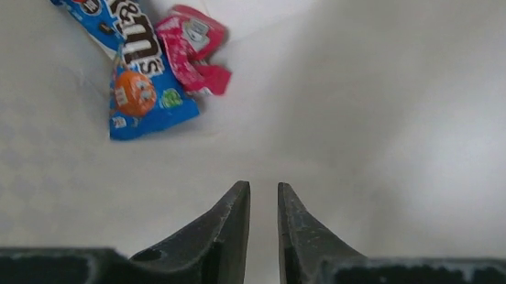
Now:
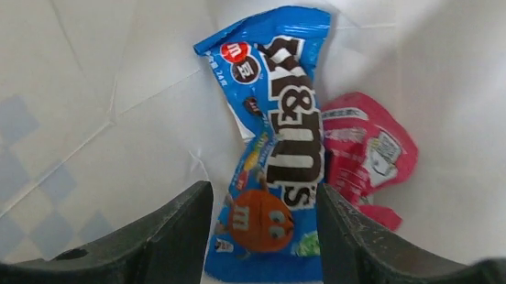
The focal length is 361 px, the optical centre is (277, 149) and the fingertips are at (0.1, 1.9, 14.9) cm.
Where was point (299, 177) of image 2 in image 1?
[145, 54]
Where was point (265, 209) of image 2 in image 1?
[132, 83]
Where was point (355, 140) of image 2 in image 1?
[174, 26]
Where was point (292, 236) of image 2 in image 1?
[156, 94]
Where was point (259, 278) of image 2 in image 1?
[147, 131]
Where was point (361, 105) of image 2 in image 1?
[177, 9]
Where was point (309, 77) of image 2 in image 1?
out of view
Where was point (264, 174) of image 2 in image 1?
[123, 61]
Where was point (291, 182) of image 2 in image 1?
[141, 59]
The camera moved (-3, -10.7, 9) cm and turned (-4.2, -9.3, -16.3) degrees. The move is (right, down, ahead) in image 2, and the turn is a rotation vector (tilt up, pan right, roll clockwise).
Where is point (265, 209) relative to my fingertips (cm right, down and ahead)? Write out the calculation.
In image 1: (132, 83)
Lens distortion: small
With the camera's turn undone = (132, 83) rotated by (4.2, 9.3, 16.3) degrees = (220, 30)
Disparity in y = 30 - 209 = -179 px
Pixels from centre = 30 - 149 = -119 px
Depth = (focal length * move down - pixels from centre * move ahead) / disparity = (361 * (-10.7) - (-119) * 9) / (-179) = (-3862.7 - (-1071)) / (-179) = -2791.7 / (-179) = 15.6 cm
Right of the camera = (x - centre x) * depth / focal length = (265 - 277) * 15.6 / 361 = -0.5 cm
Down from the camera = (y - centre y) * depth / focal length = (209 - 149) * 15.6 / 361 = 2.6 cm
From the fingertips = (right, down, depth) - fingertips = (-0.5, 2.6, 15.6) - (0.1, 1.9, 14.9) = (-0.6, 0.7, 0.7) cm
Between the fingers? yes
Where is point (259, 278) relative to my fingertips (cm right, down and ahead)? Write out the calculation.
In image 1: (147, 131)
Lens distortion: small
With the camera's turn undone = (147, 131) rotated by (4.2, 9.3, 16.3) degrees = (222, 79)
Disparity in y = 79 - 278 = -199 px
Pixels from centre = 79 - 149 = -70 px
Depth = (focal length * move down - pixels from centre * move ahead) / disparity = (361 * (-10.7) - (-70) * 9) / (-199) = (-3862.7 - (-630)) / (-199) = -3232.7 / (-199) = 16.2 cm
Right of the camera = (x - centre x) * depth / focal length = (259 - 277) * 16.2 / 361 = -0.8 cm
Down from the camera = (y - centre y) * depth / focal length = (278 - 149) * 16.2 / 361 = 5.8 cm
From the fingertips = (right, down, depth) - fingertips = (-0.8, 5.8, 16.2) - (0.1, 1.9, 14.9) = (-0.9, 3.9, 1.3) cm
Between the fingers? no
